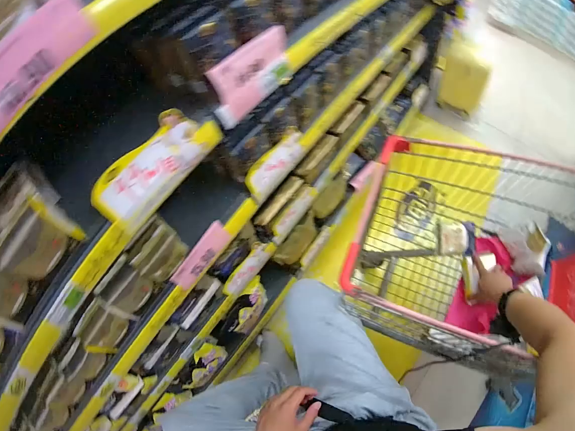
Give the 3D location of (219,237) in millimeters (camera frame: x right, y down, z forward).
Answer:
(-139, 44, 619)

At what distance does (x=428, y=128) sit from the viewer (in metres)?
1.43

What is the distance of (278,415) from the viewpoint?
1.383ft

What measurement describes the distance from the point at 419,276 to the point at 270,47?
2.115 feet

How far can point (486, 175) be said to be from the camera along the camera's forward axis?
4.771 feet

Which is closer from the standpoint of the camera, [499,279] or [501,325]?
[501,325]

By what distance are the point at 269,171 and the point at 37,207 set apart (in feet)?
1.53

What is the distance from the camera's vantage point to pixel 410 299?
719mm

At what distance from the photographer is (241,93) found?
45.5cm

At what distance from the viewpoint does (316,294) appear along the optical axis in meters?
0.69

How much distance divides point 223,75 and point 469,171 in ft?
4.79

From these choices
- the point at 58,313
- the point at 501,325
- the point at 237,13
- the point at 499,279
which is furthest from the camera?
the point at 499,279

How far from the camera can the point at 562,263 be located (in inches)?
21.66

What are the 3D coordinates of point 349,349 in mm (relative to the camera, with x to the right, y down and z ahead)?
(126, 272, 576)

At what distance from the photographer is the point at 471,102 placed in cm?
135.6

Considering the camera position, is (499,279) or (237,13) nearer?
(237,13)

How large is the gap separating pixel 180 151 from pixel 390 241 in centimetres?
57.8

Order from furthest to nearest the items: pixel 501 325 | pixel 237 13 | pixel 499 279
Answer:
pixel 499 279 → pixel 501 325 → pixel 237 13

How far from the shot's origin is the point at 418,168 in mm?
1400

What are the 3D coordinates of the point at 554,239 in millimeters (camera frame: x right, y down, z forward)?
(1228, 120, 1018)

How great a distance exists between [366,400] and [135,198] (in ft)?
1.70

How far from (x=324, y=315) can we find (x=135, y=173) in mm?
482
